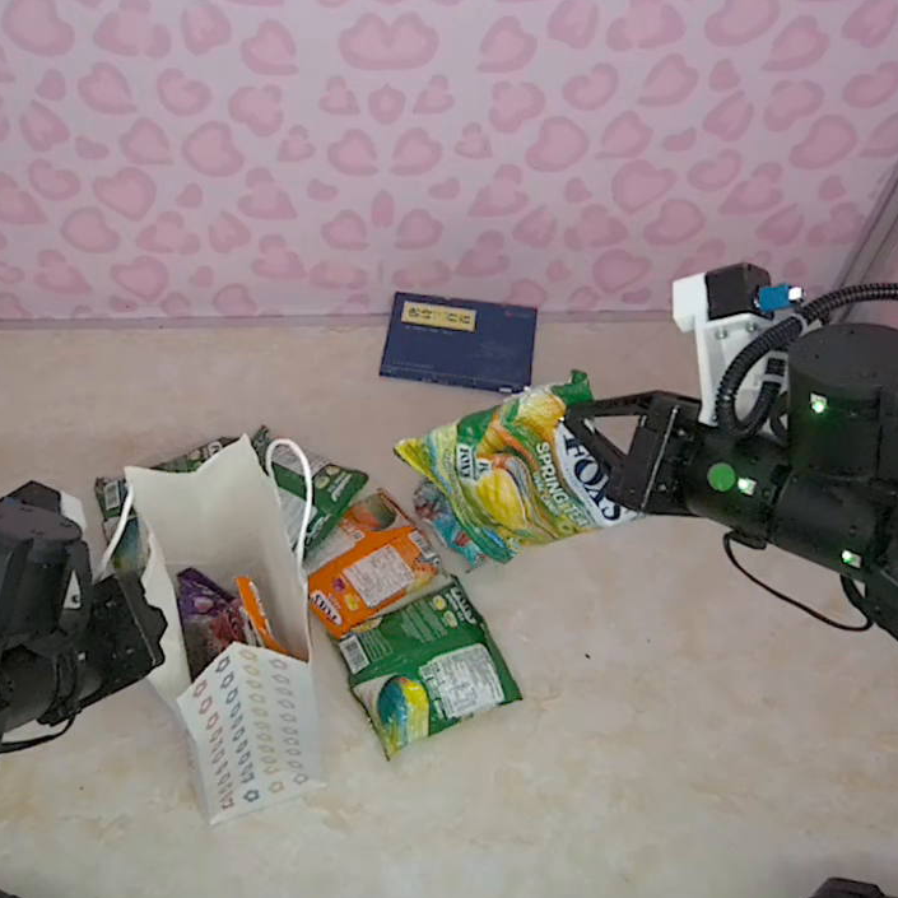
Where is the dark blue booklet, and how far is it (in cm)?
(464, 344), 120.6 cm
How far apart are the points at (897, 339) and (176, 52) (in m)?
0.762
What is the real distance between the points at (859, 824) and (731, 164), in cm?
69.8
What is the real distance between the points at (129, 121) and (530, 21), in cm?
43.8
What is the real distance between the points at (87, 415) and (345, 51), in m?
0.511
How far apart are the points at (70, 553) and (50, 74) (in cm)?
65.7
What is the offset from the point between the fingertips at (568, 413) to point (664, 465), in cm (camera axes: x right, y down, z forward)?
2.7, 2.8, -10.2
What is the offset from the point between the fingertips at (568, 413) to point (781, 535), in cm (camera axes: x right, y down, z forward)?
7.8, 6.2, -13.0
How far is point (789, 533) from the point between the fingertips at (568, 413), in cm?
16.8
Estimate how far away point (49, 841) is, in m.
0.830
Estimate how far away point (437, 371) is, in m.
1.178
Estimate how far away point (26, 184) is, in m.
1.099
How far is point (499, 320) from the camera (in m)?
1.218
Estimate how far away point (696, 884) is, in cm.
81.2
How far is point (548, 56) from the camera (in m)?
0.998
